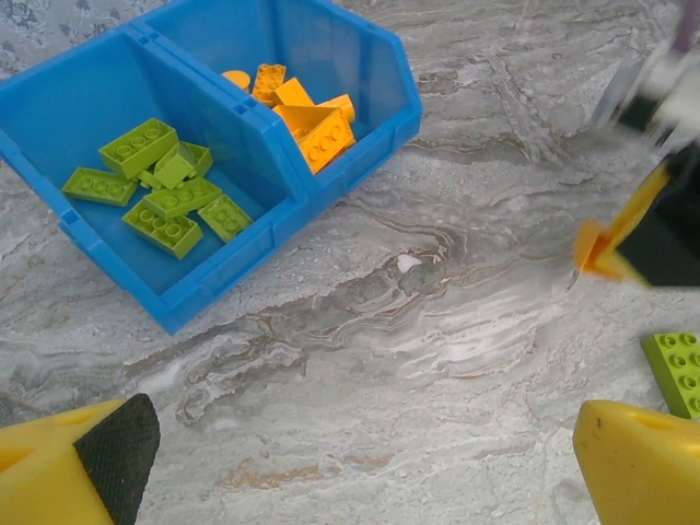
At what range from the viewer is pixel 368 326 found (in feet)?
1.178

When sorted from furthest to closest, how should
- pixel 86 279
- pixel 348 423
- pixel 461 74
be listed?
pixel 461 74
pixel 86 279
pixel 348 423

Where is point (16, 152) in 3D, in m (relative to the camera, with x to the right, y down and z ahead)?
(-0.247, -0.081, 0.310)

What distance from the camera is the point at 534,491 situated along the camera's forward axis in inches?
11.64

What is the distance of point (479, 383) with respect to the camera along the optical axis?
0.335 m

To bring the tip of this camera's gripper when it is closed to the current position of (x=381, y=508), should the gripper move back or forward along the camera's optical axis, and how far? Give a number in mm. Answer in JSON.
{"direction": "forward", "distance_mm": 198}

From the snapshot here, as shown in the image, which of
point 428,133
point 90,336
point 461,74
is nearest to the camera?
point 90,336

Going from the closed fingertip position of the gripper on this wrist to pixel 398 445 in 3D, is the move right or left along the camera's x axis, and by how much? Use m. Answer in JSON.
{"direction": "right", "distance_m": 0.030}

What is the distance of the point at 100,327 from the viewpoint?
0.359 meters

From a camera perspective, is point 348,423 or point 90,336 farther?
point 90,336

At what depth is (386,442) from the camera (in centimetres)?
31.2

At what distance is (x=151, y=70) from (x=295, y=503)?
1.278 ft

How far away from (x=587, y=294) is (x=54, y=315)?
1.517 feet

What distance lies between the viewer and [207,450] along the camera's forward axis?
1.017 feet

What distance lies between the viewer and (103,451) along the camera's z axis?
77 millimetres

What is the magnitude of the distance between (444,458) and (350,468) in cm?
6.8

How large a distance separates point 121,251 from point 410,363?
0.916 ft

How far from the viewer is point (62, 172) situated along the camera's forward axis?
0.415m

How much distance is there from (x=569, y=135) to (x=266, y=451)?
17.48 inches

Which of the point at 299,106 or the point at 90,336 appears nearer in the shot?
the point at 90,336

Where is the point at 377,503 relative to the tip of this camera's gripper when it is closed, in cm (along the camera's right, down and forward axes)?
(1.4, 13.0, 20.0)

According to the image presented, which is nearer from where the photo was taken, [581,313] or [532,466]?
[532,466]

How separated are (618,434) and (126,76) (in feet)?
1.551

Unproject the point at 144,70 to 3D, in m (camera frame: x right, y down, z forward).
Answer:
(-0.202, -0.185, 0.407)

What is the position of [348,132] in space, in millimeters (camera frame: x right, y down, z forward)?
(-7, -123, 405)

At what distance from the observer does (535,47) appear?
558 millimetres

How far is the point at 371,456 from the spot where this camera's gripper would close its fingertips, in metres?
0.239
